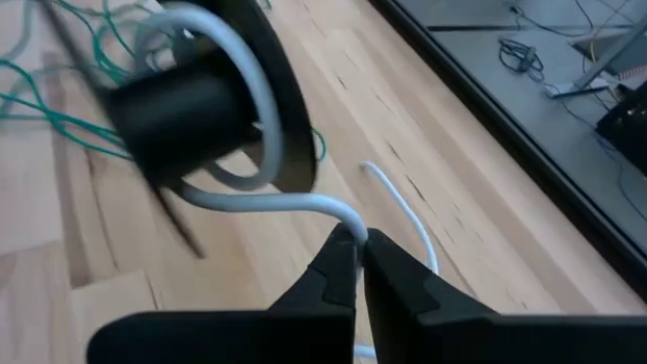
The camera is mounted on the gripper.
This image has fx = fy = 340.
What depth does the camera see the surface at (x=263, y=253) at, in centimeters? 20.6 centimeters
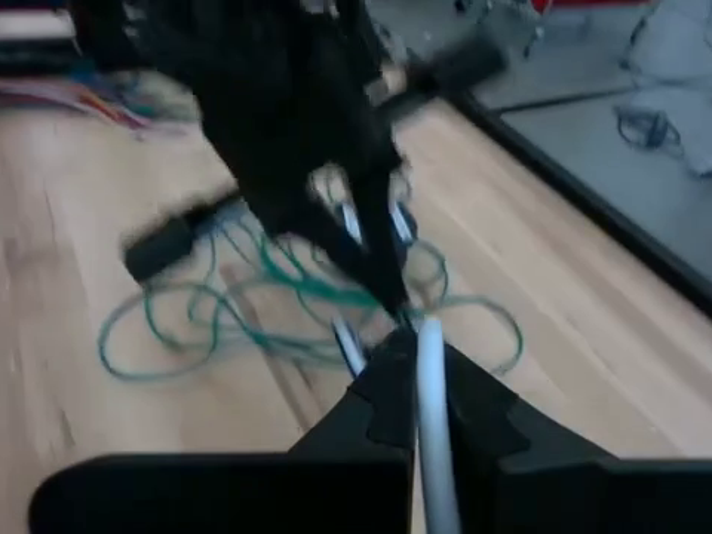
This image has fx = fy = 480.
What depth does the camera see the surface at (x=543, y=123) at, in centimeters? 227.6 centimeters
